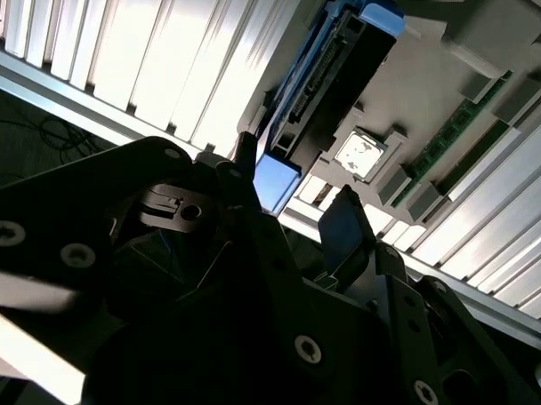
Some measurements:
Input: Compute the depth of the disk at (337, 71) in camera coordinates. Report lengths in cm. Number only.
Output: 14.6
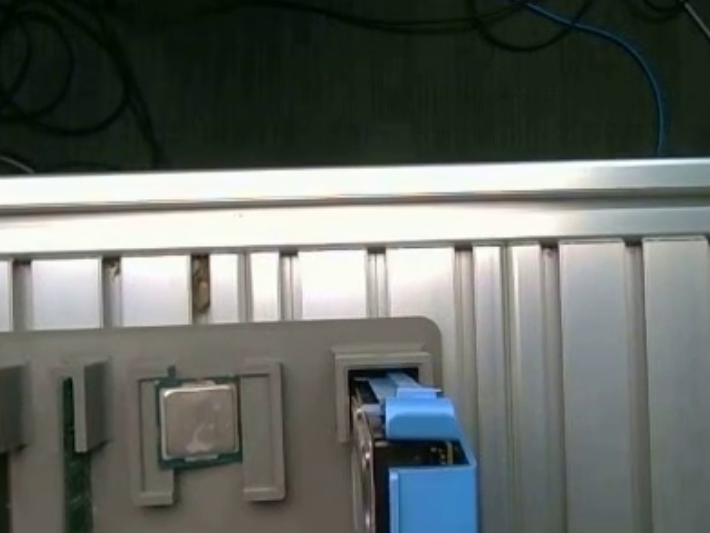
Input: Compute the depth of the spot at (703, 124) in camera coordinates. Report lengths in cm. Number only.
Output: 117.5
